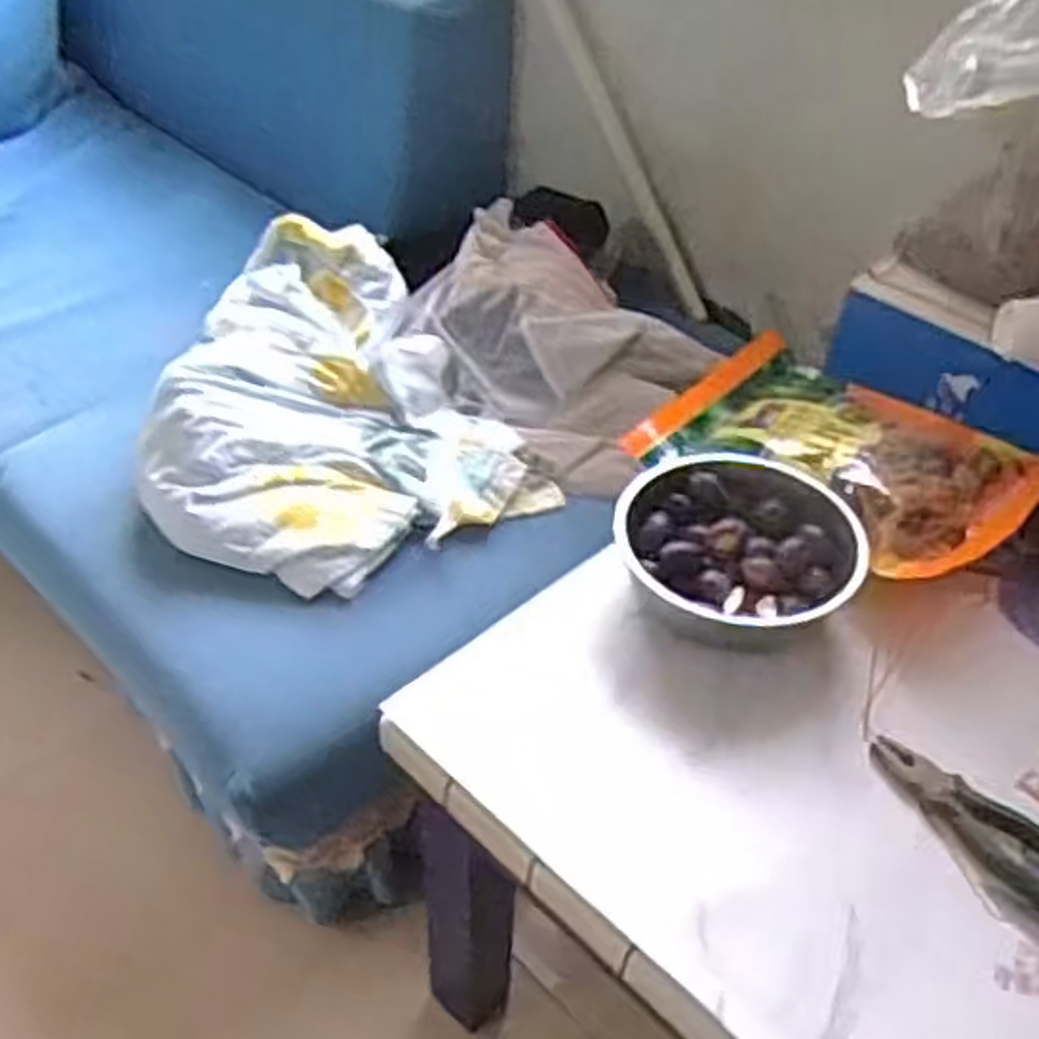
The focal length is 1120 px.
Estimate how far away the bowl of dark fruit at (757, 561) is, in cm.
105.7
